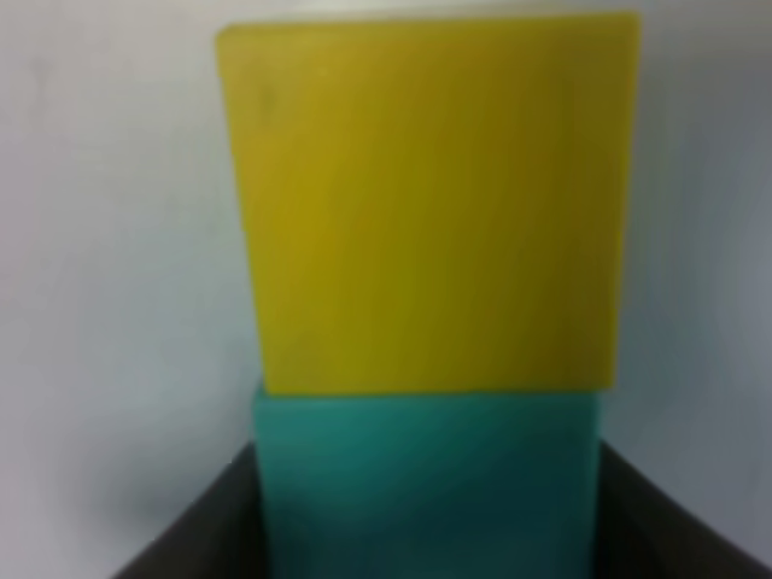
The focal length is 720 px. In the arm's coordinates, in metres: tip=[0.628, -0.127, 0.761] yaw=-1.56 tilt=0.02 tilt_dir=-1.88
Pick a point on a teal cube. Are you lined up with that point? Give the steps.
Teal cube: pixel (428, 484)
Where the gripper would land: (411, 480)
Gap right in the picture ≈ 0.000 m
Gap up in the picture ≈ 0.015 m
Picture right, in the arm's axes = (cos(yaw), sin(yaw)) = (cos(-1.56), sin(-1.56)) = (0.011, -1.000)
Picture up, in the arm's axes = (-sin(yaw), cos(yaw)) = (1.000, 0.011)
Move = gap right × picture right + gap up × picture up = 0.000 × (0.011, -1.000) + 0.015 × (1.000, 0.011) = (0.015, 0.000) m
New position = tip + move = (0.628, -0.127) + (0.015, 0.000) = (0.643, -0.127) m
Length of the move = √(0.015² + 0.000²) = 0.015 m
Lined up (within 0.02 m)? 0.015 < 0.02, so yes
